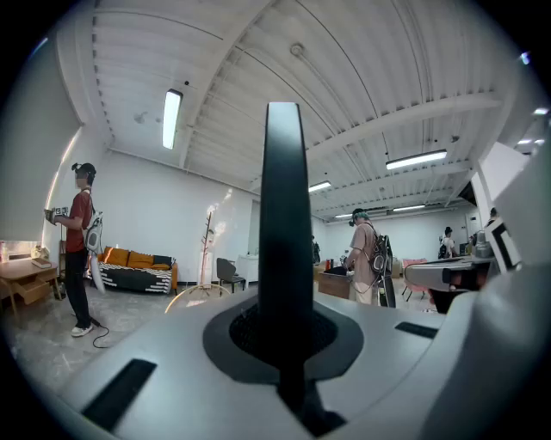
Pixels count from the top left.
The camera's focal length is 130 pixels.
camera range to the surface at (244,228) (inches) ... 147.4
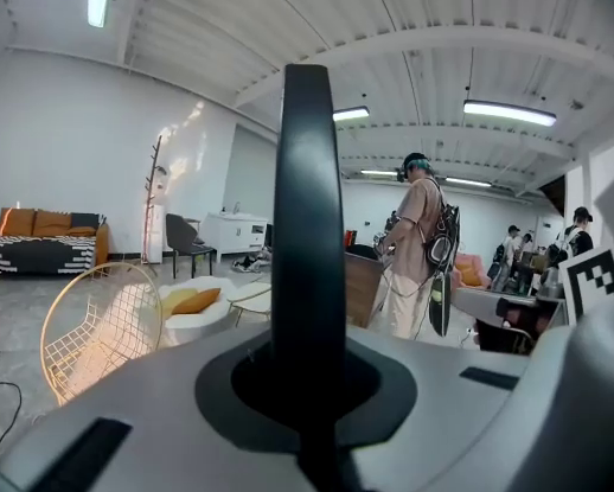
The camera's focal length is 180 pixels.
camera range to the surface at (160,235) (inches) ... 83.3
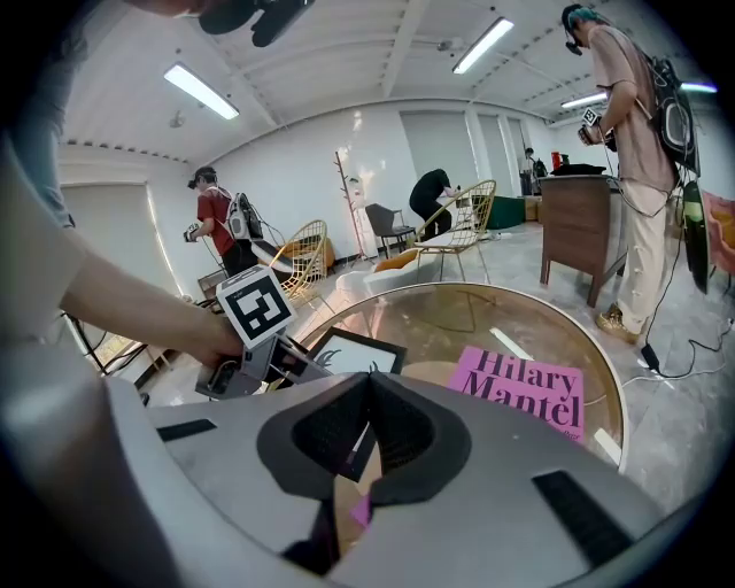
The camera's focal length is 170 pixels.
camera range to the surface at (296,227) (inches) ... 116.7
